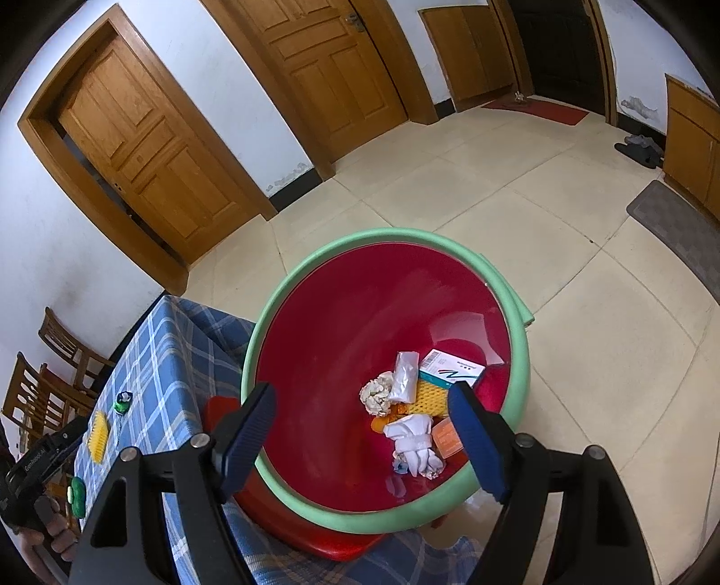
point (277, 129) or the white wad at (416, 443) farther away: point (277, 129)
point (526, 370) distance from viewpoint: 5.3 inches
camera-to-point (454, 203) distance: 40.6 inches
